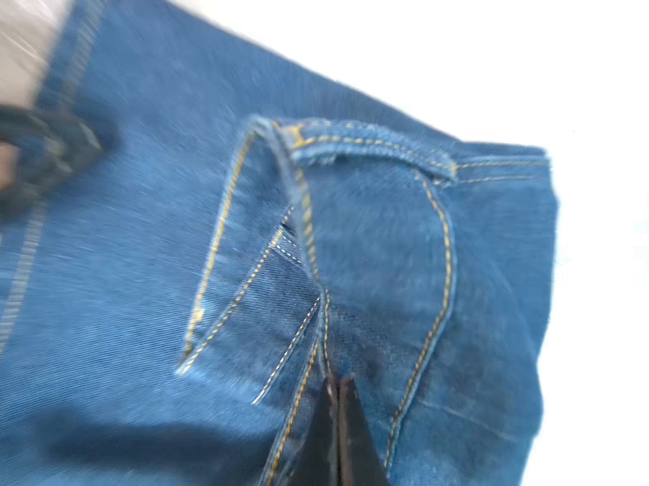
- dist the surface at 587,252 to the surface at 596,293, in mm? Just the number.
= 26
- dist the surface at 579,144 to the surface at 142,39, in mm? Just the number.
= 270
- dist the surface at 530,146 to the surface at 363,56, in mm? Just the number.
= 121
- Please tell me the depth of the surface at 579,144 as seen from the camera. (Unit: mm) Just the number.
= 171
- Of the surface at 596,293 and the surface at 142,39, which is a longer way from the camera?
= surface at 596,293
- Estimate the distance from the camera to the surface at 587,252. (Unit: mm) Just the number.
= 171
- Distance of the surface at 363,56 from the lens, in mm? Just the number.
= 169
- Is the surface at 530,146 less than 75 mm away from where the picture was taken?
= no
